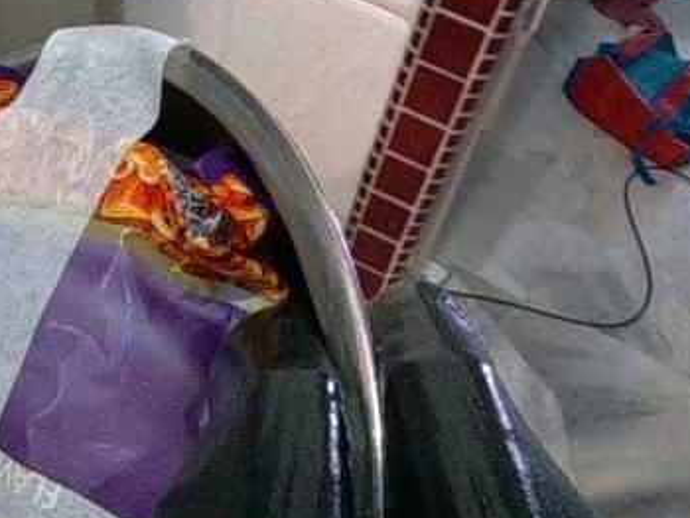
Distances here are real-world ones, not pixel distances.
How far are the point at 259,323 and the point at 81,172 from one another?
3.8 centimetres

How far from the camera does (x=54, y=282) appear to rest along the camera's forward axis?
4.32 inches

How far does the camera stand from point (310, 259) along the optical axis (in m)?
0.10

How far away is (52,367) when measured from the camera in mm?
107

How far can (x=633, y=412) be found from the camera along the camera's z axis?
1040 millimetres

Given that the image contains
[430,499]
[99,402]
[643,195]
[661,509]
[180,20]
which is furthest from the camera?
[643,195]

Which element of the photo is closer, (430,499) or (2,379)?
(430,499)

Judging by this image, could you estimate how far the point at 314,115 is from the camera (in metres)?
0.76

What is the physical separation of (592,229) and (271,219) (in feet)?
3.99

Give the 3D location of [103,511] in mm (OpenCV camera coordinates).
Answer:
(-31, 32, 100)

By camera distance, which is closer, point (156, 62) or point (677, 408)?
point (156, 62)

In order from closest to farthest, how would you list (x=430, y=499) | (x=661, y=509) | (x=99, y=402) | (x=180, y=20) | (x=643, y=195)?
(x=430, y=499)
(x=99, y=402)
(x=180, y=20)
(x=661, y=509)
(x=643, y=195)

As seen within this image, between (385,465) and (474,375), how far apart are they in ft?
0.04

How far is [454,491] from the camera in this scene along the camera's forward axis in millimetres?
64

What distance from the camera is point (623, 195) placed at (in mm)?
1337

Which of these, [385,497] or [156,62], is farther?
[156,62]

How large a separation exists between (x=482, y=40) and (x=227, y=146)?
548mm

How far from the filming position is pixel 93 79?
0.403 feet

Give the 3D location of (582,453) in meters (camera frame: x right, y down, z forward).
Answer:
(0.282, 0.234, 0.981)

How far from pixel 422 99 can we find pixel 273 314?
602 millimetres

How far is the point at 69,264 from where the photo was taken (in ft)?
0.36

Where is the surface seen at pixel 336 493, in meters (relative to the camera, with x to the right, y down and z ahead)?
(-0.001, 0.019, 0.064)

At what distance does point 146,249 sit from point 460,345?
0.05 m
